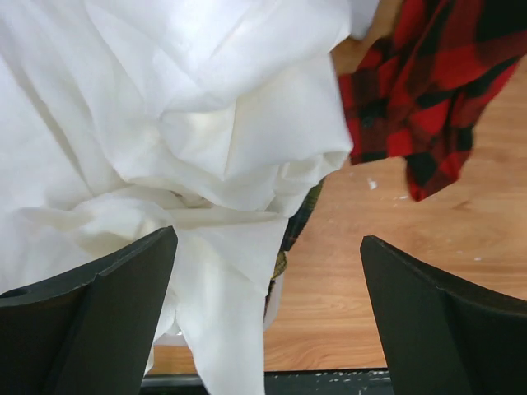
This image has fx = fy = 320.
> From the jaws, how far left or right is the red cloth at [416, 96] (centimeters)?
right by 12.2
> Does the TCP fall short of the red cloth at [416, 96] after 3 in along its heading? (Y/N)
Y
